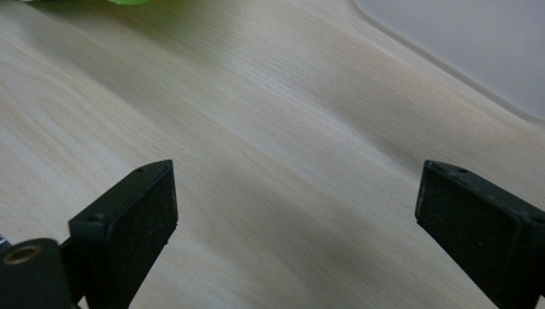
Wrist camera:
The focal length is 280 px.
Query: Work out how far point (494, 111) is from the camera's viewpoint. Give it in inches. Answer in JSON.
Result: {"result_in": 5.4}
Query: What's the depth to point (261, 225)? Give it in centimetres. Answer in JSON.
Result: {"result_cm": 13.4}
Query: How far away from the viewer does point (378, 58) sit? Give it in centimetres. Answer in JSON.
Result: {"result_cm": 14.9}
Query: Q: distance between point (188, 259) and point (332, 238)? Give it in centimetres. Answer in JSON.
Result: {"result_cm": 6.9}
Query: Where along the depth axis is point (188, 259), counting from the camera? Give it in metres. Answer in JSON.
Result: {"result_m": 0.133}
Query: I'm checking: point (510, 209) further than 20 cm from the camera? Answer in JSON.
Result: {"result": false}
